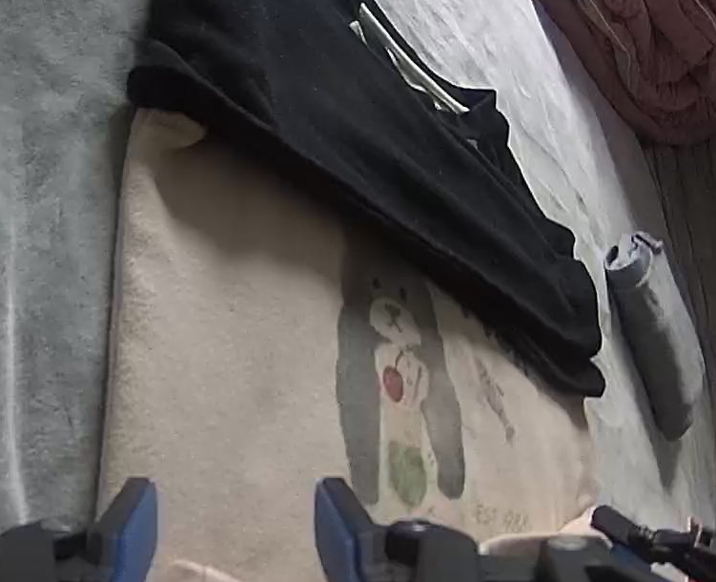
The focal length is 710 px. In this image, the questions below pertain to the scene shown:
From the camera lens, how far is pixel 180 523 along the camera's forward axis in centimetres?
17.9

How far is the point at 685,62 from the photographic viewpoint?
106.4cm

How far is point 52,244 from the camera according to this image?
178mm

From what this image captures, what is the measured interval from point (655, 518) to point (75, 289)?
0.612 m

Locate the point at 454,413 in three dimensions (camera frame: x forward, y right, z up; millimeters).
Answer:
(327, 46, -56)

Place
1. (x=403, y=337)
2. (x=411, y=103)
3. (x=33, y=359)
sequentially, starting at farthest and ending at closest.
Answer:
(x=411, y=103) > (x=403, y=337) > (x=33, y=359)

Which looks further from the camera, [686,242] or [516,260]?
[686,242]

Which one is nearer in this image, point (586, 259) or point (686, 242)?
point (586, 259)

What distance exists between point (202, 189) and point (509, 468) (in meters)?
0.220

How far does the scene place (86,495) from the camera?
163 millimetres

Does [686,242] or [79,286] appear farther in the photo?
[686,242]

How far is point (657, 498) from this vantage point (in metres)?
0.644

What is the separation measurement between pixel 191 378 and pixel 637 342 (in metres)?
0.578

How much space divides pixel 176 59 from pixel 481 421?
224mm

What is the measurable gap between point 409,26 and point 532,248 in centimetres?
16.9

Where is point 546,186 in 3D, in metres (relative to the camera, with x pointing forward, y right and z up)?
(0.592, 0.163, 0.089)

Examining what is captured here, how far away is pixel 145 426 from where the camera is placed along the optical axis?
0.571 feet

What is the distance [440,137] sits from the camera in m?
0.392

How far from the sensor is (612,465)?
0.540 meters

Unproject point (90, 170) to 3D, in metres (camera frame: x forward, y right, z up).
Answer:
(0.197, -0.078, 0.036)

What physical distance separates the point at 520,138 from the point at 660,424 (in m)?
0.334

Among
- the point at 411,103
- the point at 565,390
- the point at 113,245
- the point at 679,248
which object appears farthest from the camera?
the point at 679,248

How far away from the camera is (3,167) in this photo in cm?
16.9
